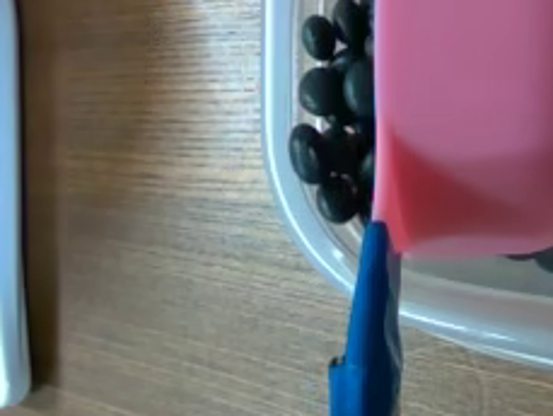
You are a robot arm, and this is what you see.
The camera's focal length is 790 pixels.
depth diff pixel (431, 378) - pixel (377, 349) - 135mm
excess range of pixel (464, 93) relative to pixel (375, 330) - 20mm
distance camera to pixel (498, 83) - 108mm
viewer distance to pixel (25, 344) - 324mm
camera-to-pixel (341, 383) distance - 84mm
line length pixel (377, 349) to pixel (464, 93) - 41mm
